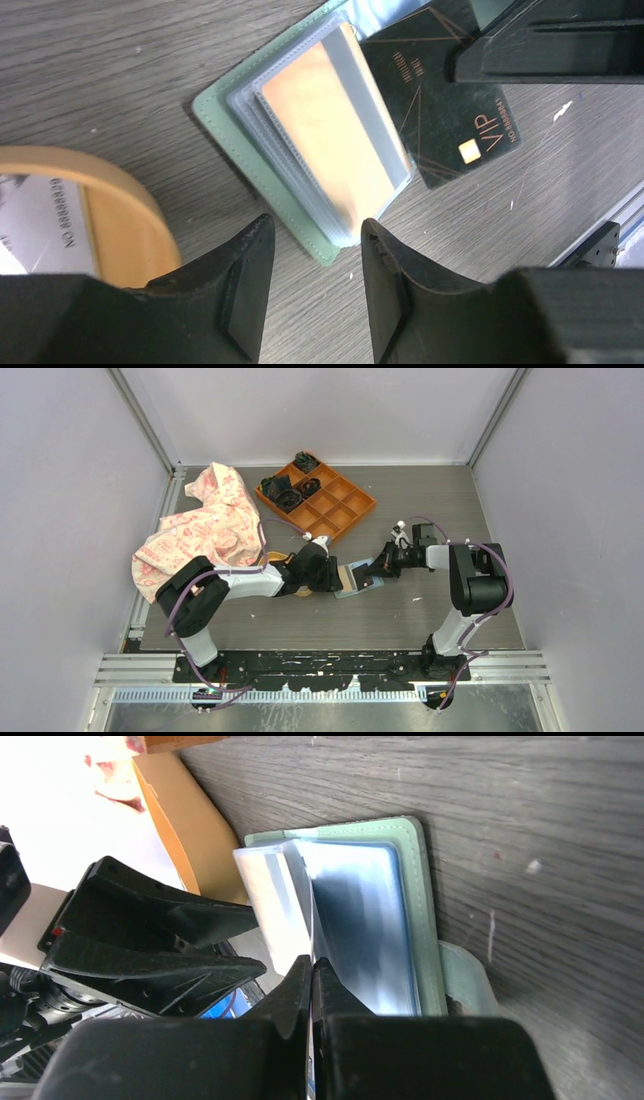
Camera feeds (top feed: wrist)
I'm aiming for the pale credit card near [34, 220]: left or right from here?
left

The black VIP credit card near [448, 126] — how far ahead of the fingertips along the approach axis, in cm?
4.5 cm

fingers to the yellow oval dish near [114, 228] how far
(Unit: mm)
81 mm

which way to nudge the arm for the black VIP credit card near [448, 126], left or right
right

